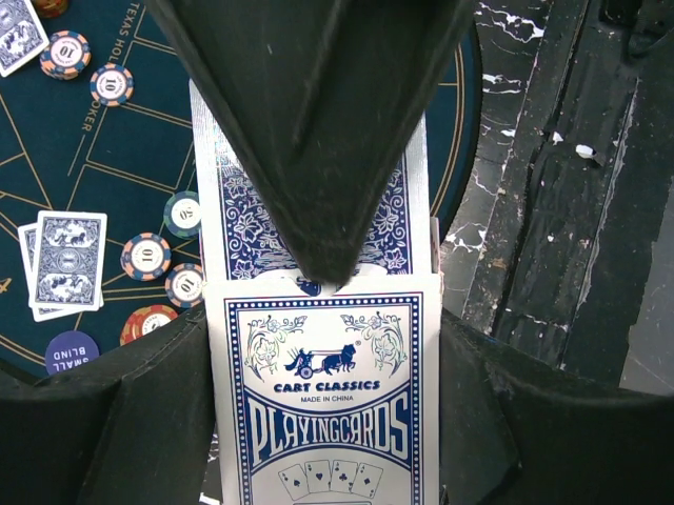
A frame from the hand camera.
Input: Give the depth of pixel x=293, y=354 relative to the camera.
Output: 0.092 metres.
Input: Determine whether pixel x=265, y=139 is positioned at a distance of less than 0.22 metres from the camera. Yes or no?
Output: Yes.
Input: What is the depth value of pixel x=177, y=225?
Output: 0.357 metres.
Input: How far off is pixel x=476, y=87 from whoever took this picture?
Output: 0.387 metres.
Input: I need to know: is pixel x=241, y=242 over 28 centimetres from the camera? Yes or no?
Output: No.
